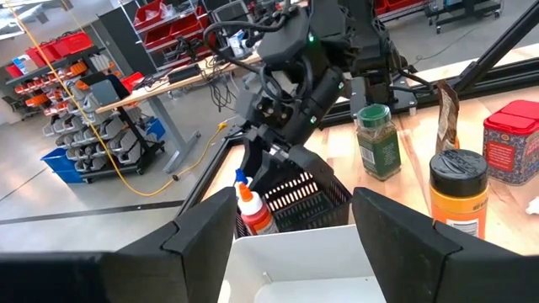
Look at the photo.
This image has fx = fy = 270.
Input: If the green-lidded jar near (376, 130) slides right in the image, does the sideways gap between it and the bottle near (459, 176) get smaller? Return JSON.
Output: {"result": "yes"}
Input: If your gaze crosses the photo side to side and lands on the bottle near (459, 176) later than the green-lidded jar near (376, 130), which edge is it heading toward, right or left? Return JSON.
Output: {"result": "right"}
